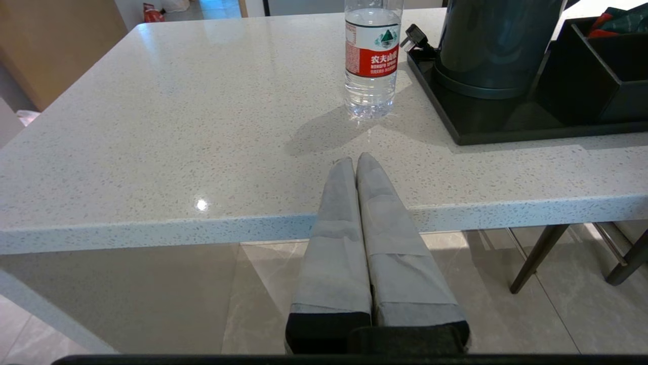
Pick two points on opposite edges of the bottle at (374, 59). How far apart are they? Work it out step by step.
True size ≈ 6.0 cm
Opposite edges: (346, 59), (397, 59)
Apparent size = 397 - 346 = 51 px
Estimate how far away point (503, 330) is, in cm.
109.3
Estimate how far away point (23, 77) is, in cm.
176.7
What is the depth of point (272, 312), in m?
1.17
